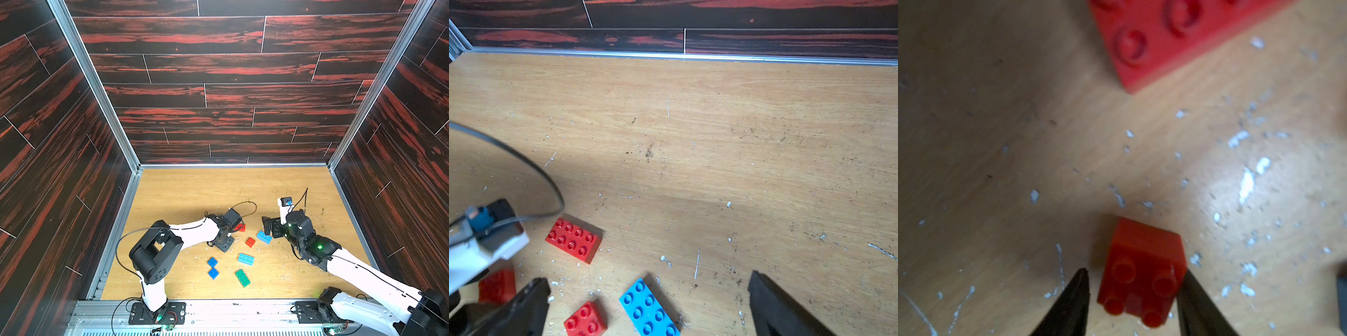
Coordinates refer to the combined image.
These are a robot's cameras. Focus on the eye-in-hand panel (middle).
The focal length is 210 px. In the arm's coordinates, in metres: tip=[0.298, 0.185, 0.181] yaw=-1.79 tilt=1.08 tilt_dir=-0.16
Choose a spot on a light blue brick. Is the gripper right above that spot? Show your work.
Light blue brick: pixel (649, 316)
Spot straight below the gripper: (660, 311)
Gap right in the image ~ -0.012 m
Gap up in the image ~ -0.004 m
Image right, in the arm's axes = (cos(yaw), sin(yaw)) = (cos(-1.79), sin(-1.79)) = (-0.217, -0.976)
Image up, in the arm's axes = (-sin(yaw), cos(yaw)) = (0.976, -0.217)
Move = gap right * image right + gap up * image up = -0.012 * (-0.217, -0.976) + (-0.004) * (0.976, -0.217) = (-0.001, 0.013) m
New position = tip + move = (0.298, 0.185) + (-0.001, 0.013) = (0.297, 0.198) m
Length of the move = sqrt((-0.001)**2 + 0.013**2) = 0.013 m
Lined up (within 0.02 m)? 0.013 < 0.02, so yes
